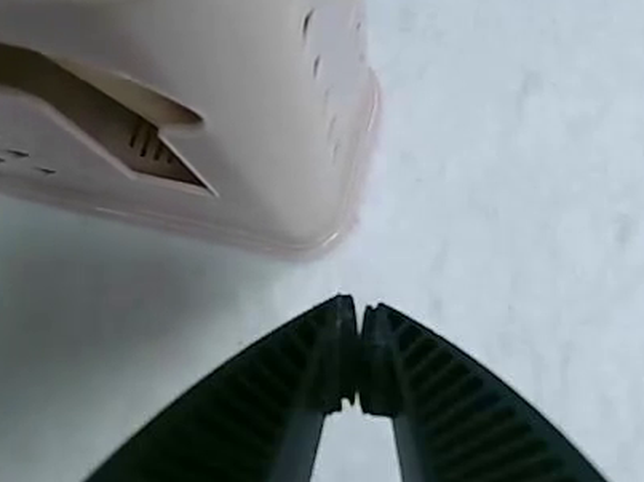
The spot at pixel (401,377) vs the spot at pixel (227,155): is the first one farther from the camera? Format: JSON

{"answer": false}

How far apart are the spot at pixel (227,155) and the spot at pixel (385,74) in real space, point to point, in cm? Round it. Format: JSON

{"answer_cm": 11}

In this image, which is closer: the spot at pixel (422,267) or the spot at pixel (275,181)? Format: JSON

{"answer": "spot at pixel (275,181)"}

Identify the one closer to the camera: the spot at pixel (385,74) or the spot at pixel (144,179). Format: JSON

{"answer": "spot at pixel (144,179)"}

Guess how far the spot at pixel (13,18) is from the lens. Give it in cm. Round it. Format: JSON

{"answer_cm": 10}

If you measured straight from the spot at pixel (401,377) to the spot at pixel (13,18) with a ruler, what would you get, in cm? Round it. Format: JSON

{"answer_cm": 8}

